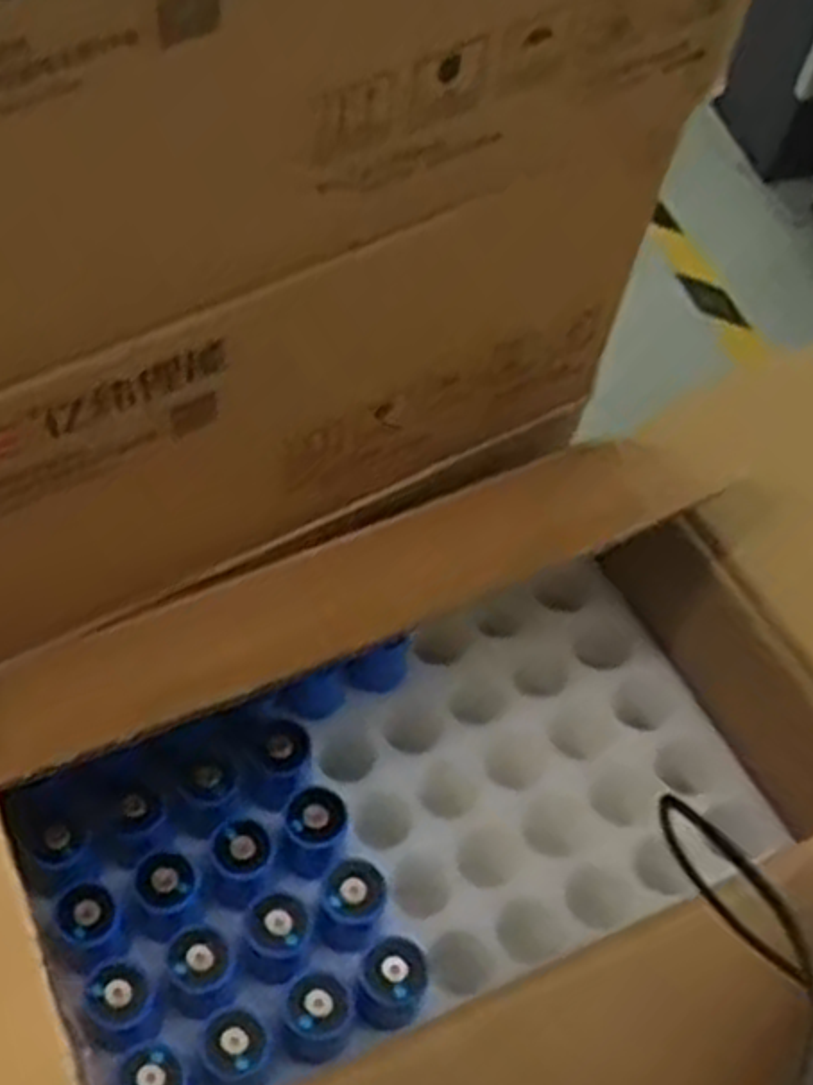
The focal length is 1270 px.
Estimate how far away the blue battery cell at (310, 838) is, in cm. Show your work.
Edge pixels: (314, 785), (314, 878)
Actual span: about 5.7 cm
Apparent span = 878 - 785 = 93 px
Depth = focal length * actual span / apparent span = 1270 * 5.7 / 93 = 77.8 cm
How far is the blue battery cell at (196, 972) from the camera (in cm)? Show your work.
Edge pixels: (201, 927), (201, 1018)
Actual span: about 5.2 cm
Apparent span = 1018 - 927 = 91 px
Depth = focal length * actual span / apparent span = 1270 * 5.2 / 91 = 72.6 cm
